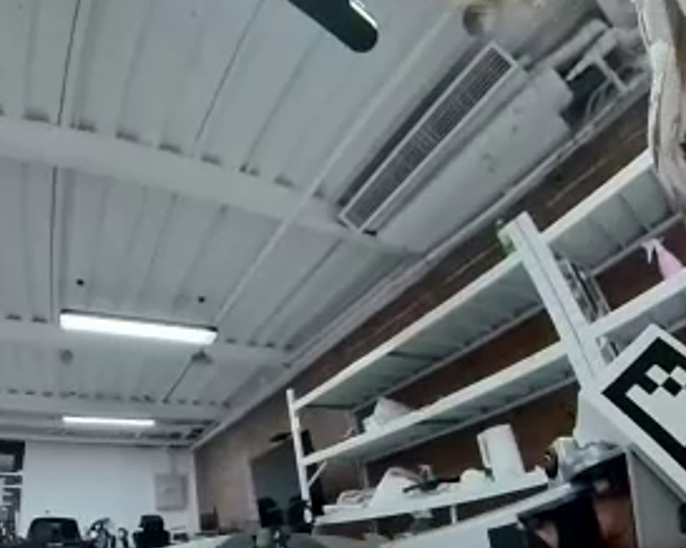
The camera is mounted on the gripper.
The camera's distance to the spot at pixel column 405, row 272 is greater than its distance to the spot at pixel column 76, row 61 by 1.51 m.
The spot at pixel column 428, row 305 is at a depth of 2.87 m.
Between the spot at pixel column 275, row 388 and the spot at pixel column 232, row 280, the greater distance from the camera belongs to the spot at pixel column 275, row 388.
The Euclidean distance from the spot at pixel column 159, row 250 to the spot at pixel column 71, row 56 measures 1.48 m.
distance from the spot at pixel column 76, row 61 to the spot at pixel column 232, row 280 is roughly 2.00 m
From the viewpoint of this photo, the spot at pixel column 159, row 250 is 2.62 m away.
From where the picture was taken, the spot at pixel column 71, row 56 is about 1.42 m away.
